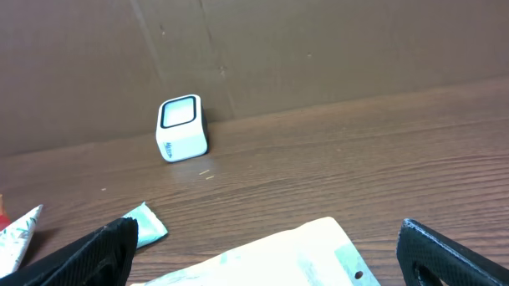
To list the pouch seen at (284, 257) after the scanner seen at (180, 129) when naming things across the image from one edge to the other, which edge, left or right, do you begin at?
left
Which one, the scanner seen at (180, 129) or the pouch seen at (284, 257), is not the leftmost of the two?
the pouch
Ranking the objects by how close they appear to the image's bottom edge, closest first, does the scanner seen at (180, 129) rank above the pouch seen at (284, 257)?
no
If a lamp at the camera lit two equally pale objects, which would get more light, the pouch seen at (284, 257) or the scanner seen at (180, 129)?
the pouch
